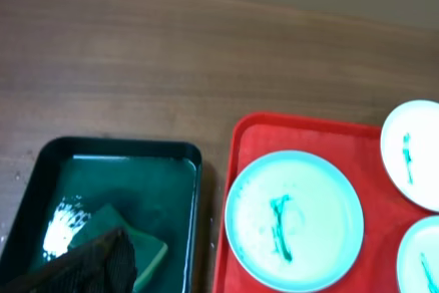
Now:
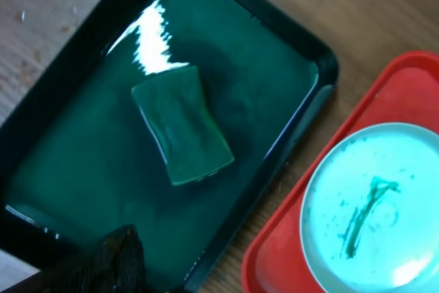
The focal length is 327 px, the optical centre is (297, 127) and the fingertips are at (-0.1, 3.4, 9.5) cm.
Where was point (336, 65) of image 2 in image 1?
[196, 149]
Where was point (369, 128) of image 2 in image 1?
[244, 172]
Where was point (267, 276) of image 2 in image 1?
out of view
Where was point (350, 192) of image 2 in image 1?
[260, 220]
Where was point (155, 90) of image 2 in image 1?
[85, 232]
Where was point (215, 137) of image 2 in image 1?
[146, 238]
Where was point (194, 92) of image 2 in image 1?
[115, 218]
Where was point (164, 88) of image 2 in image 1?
[91, 226]
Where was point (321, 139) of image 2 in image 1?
[219, 201]
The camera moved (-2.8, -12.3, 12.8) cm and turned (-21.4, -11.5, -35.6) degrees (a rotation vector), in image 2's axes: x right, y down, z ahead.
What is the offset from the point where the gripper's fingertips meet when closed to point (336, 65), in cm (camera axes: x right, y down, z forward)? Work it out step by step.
Match in image 1: (196, 149)
Lens distortion: small
Corrected for the turn = (196, 149) rotated by (21.4, 11.5, 35.6) degrees = (301, -14)
Parallax in y = -14 - 65 = -79 px
Pixels from centre = -14 - 127 = -141 px
Depth = (focal length · move down - pixels from centre · move ahead) / parallax = (327 · (-12.3) - (-141) · 12.8) / (-79) = (-4022.1 - (-1804.8)) / (-79) = -2217.3 / (-79) = 28.1 cm
Right of the camera = (x - centre x) · depth / focal length = (336 - 297) · 28.1 / 327 = 3.4 cm
Down from the camera = (y - centre y) · depth / focal length = (65 - 127) · 28.1 / 327 = -5.3 cm
From the fingertips = (right, down, depth) - fingertips = (3.4, -5.3, 28.1) - (-0.1, 3.4, 9.5) = (3.5, -8.7, 18.6) cm
Between the fingers? no
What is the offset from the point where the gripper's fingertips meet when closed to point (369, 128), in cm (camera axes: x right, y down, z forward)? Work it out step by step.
Match in image 1: (244, 172)
Lens distortion: small
Corrected for the turn = (244, 172) rotated by (21.4, 11.5, 35.6) degrees = (327, 36)
Parallax in y = 36 - 128 = -92 px
Pixels from centre = 36 - 127 = -91 px
Depth = (focal length · move down - pixels from centre · move ahead) / parallax = (327 · (-12.3) - (-91) · 12.8) / (-92) = (-4022.1 - (-1164.8)) / (-92) = -2857.3 / (-92) = 31.1 cm
Right of the camera = (x - centre x) · depth / focal length = (369 - 297) · 31.1 / 327 = 6.8 cm
Down from the camera = (y - centre y) · depth / focal length = (128 - 127) · 31.1 / 327 = 0.1 cm
From the fingertips = (right, down, depth) - fingertips = (6.8, 0.1, 31.1) - (-0.1, 3.4, 9.5) = (6.9, -3.3, 21.6) cm
Between the fingers? no
